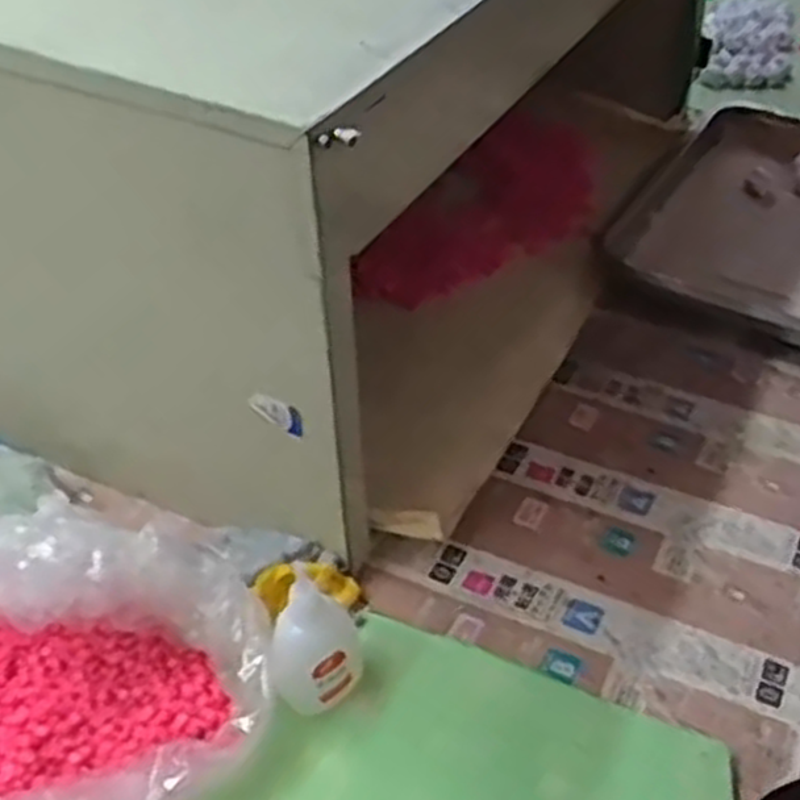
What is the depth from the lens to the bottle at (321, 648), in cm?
47.5
